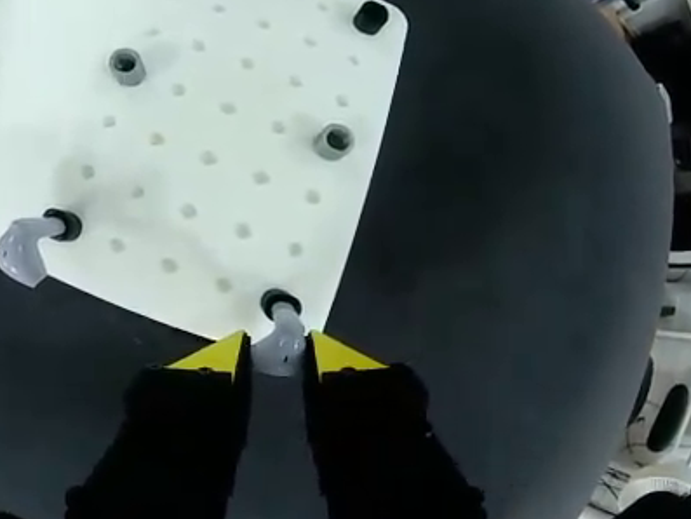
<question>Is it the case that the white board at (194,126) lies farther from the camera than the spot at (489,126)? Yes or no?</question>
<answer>no</answer>
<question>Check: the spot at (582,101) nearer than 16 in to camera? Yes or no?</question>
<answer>yes</answer>
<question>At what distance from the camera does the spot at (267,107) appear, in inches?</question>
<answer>4.9 in or so.</answer>
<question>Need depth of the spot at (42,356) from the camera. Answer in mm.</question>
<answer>I'd estimate 104 mm.</answer>
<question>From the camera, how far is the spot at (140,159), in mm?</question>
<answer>The camera is 109 mm from the spot at (140,159).</answer>
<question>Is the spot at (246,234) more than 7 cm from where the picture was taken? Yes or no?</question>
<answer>yes</answer>
